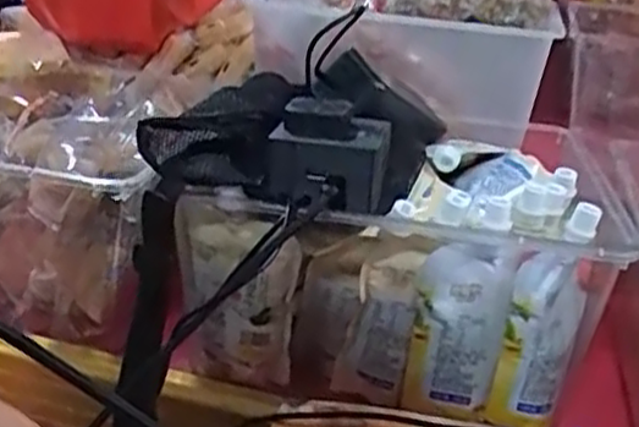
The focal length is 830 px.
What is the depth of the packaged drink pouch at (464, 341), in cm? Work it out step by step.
Endpoints: (471, 244), (444, 415)
Actual size: about 11.0 cm
Size in the image = sqrt((471 - 444)^2 + (415 - 244)^2) = 173 px
Depth = focal length * actual size / size in the image = 830 * 11.0 / 173 = 52.8 cm
